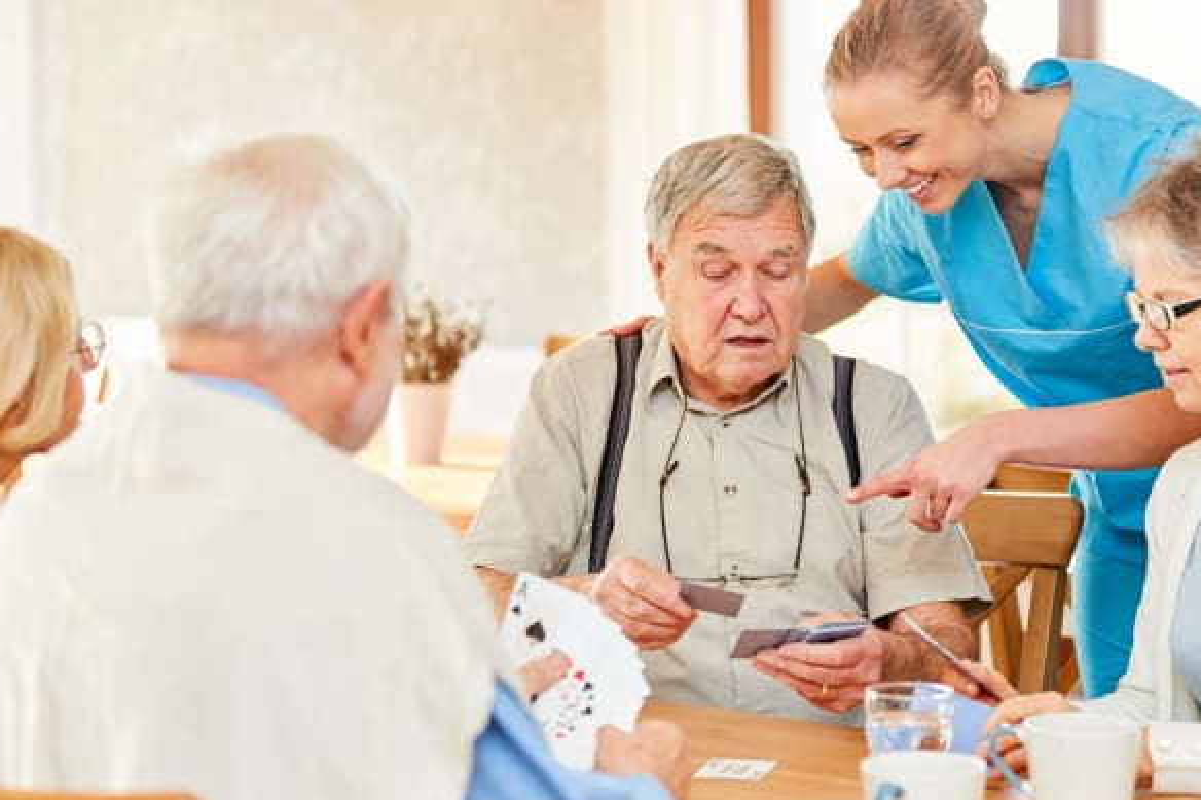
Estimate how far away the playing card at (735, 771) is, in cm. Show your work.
Edges: (698, 768), (773, 770)
True size ≈ 7.6 cm
Apparent size = √((773 - 698)² + (770 - 768)²) = 75 px
Focal length ≈ 1990 px
Distance from the camera = focal length · true size / apparent size = 1990 · 7.6 / 75 = 201.7 cm
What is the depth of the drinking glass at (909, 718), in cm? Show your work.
Edges: (864, 718), (953, 718)
True size ≈ 8.4 cm
Apparent size = 953 - 864 = 89 px
Distance from the camera = focal length · true size / apparent size = 1990 · 8.4 / 89 = 187.8 cm
